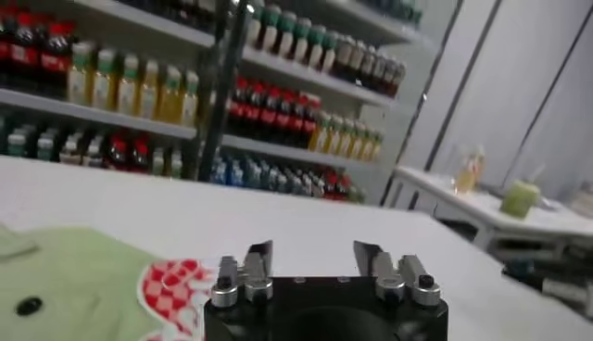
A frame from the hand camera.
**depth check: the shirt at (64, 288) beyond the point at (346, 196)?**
No

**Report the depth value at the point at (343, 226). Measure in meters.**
The point at (343, 226) sits about 0.602 m away.

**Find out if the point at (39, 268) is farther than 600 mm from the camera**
No

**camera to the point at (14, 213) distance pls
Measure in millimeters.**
Close to 342 mm.

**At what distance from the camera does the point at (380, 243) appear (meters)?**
I'd say 0.584 m.

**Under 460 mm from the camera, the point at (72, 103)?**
No

